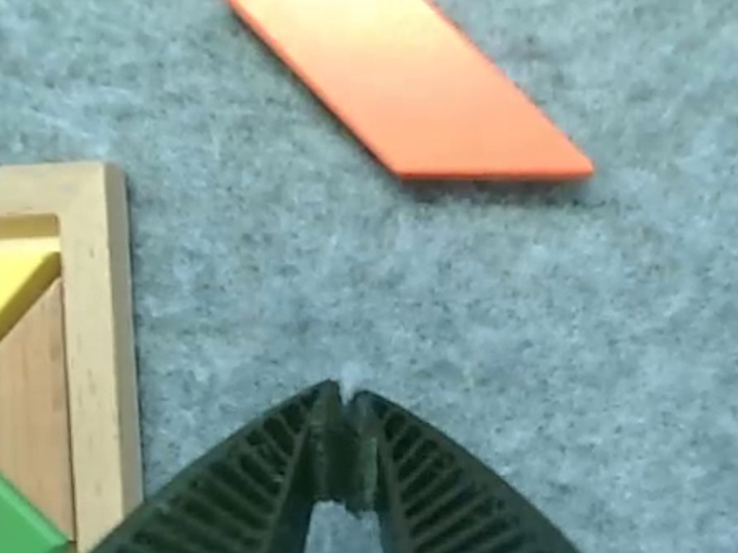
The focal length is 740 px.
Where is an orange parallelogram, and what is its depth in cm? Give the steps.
Pixel: (402, 73)
Endpoints: (350, 130), (454, 24)
Size in pixels = sqrt((454 - 350)**2 + (130 - 24)**2) = 148 px
True size ~ 2.6 cm
Distance from the camera = focal length * true size / size in pixels = 740 * 2.6 / 148 = 13.0 cm
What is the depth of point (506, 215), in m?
0.139
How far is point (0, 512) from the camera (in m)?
0.138
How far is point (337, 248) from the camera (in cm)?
14.1
